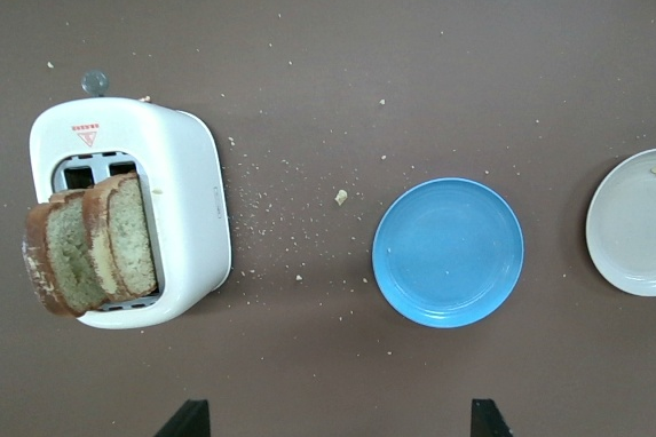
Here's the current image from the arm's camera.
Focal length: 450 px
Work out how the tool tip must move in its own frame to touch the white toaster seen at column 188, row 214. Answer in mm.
Move the gripper 171 millimeters to the left, 65 millimeters up and 281 millimeters forward.

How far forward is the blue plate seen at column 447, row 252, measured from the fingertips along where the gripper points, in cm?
43.2 centimeters more.

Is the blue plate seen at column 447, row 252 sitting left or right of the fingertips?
Right.

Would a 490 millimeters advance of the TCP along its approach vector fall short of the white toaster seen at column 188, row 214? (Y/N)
N

